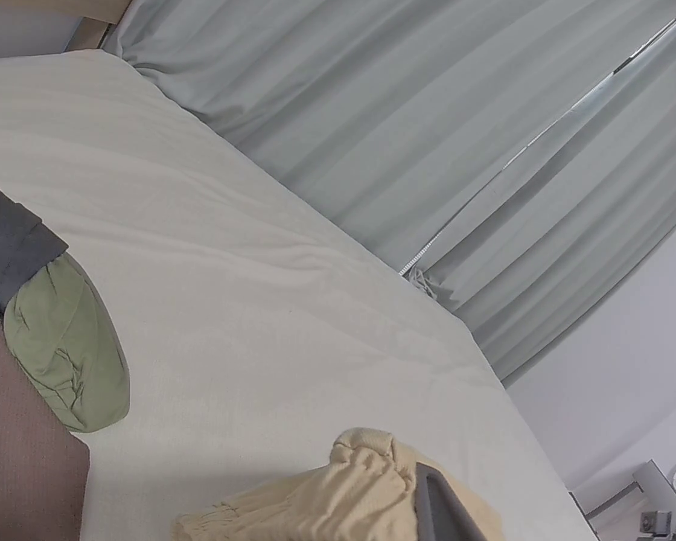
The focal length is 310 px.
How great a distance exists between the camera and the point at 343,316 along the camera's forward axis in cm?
65.1

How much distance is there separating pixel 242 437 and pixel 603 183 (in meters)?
1.860

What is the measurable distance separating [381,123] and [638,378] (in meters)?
2.122

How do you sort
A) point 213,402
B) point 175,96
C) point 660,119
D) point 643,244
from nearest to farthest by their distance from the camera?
1. point 213,402
2. point 175,96
3. point 660,119
4. point 643,244

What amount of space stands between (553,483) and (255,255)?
1111 millimetres

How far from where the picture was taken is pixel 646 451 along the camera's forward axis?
4.151 ft

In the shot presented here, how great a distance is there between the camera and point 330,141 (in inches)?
43.04

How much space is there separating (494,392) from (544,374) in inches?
45.24

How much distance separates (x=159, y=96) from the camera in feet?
2.793

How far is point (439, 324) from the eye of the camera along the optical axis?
1.203 meters

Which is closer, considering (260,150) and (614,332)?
(260,150)

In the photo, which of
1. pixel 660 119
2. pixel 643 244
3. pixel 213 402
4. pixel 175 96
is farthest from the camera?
pixel 643 244

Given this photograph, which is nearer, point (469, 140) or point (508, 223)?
point (469, 140)

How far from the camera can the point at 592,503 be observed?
1383mm

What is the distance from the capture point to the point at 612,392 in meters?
1.424

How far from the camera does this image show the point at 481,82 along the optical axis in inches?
39.20

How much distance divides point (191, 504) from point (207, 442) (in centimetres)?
6.3

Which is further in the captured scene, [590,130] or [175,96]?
[590,130]

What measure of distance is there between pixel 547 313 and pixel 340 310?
1588 mm

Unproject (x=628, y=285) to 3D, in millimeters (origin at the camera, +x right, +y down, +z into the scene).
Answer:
(1961, 54, 1573)

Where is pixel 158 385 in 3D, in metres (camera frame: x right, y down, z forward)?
(-0.172, 0.102, 0.267)

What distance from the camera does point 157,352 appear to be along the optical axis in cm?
29.3

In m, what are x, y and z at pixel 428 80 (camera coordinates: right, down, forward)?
(0.292, -0.678, 0.989)
